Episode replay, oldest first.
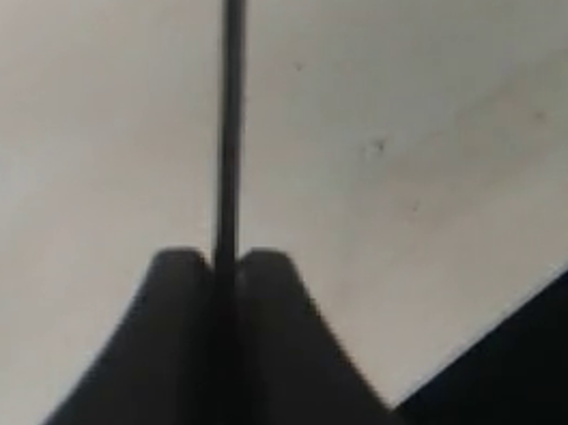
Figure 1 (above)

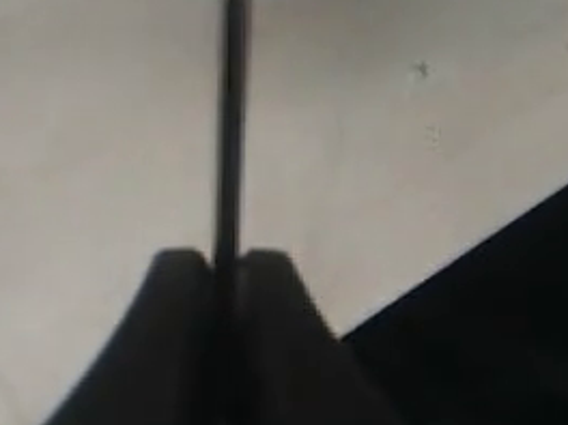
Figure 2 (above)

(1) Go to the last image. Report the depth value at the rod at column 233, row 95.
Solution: around 175 millimeters
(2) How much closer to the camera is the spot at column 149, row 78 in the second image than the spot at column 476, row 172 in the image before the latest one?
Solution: 40 millimeters
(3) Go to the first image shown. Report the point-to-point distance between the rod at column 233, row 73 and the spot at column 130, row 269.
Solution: around 37 millimeters
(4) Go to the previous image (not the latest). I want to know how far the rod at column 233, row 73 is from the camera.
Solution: around 178 millimeters
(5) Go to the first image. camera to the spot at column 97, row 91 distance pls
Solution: around 169 millimeters
